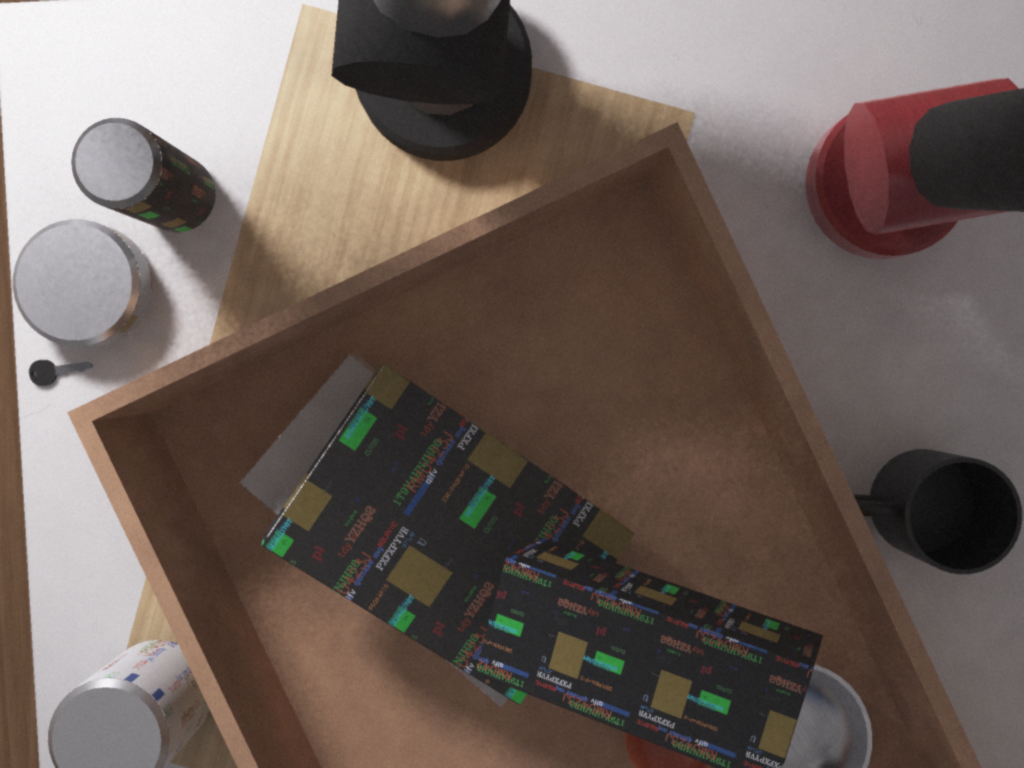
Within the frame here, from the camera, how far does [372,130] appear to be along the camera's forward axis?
822 millimetres

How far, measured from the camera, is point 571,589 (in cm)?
67.3

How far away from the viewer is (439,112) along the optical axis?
78.1 centimetres

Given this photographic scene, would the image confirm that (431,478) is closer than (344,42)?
No

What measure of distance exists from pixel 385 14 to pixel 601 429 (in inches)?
13.28

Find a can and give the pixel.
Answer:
[129, 712]

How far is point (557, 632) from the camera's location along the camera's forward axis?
0.677m

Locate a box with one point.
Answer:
[648, 656]

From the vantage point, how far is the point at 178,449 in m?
0.822

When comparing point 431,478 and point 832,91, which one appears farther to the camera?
point 832,91

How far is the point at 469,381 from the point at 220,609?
22.3 centimetres

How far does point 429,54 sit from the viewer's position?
0.595m

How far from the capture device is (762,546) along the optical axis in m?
0.823

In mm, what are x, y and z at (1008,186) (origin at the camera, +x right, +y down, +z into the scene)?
(234, -93, 560)

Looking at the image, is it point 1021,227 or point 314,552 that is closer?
point 314,552

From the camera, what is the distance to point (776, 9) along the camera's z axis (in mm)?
821

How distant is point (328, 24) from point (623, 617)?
451mm

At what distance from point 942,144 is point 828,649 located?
1.210 feet

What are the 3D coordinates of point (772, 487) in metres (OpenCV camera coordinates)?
(0.180, 0.072, 0.823)
